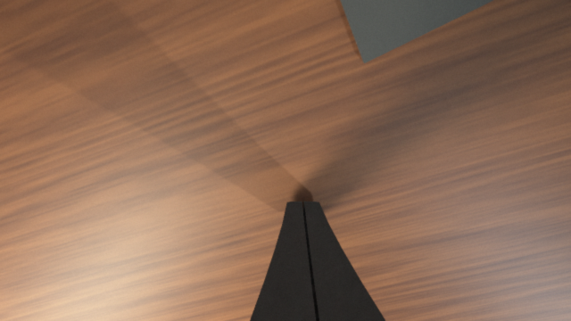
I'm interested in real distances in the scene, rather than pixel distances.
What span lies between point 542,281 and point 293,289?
16.3cm

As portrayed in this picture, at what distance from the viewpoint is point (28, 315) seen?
0.191 m

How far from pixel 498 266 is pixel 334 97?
0.134 metres

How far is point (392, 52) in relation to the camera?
0.353 ft

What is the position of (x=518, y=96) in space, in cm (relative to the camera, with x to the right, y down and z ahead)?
(9.0, -2.4, 11.5)

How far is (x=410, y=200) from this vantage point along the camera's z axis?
0.462ft

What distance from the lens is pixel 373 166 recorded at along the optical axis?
0.132 metres

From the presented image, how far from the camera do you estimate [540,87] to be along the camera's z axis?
0.372ft

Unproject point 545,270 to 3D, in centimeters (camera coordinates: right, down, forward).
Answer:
(14.2, 6.0, 16.4)

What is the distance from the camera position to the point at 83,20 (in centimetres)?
10.4

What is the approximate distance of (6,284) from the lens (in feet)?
0.577

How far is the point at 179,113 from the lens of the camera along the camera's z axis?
121 millimetres

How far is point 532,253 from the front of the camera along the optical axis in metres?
0.158

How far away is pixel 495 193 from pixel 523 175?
0.013 metres

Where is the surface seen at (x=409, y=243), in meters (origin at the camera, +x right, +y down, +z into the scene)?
(0.064, 0.043, 0.155)
